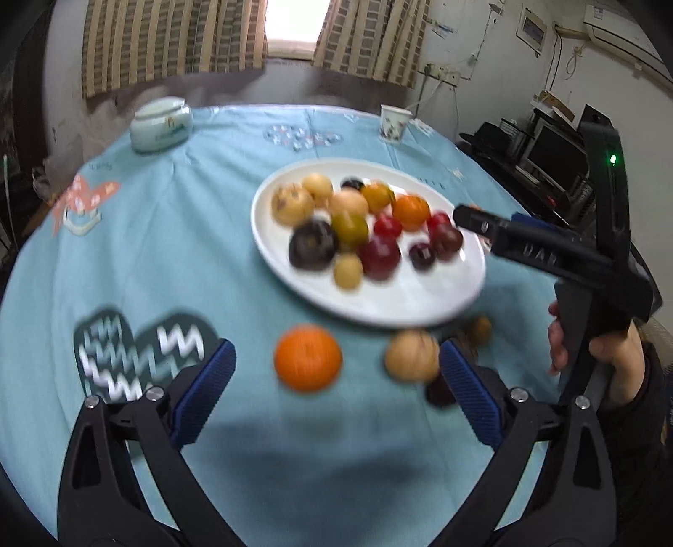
Work out how far the dark fruit at 440,391 is from the camera's viewpoint. [centimeters] A rough figure will do. Say it as you would aloud. sixteen centimetres
Less than 10 centimetres from the camera: is that where the white plate at 400,290 is? (Y/N) N
Less than 100 centimetres from the camera: is that where the paper cup at 394,124 is? (Y/N) Y
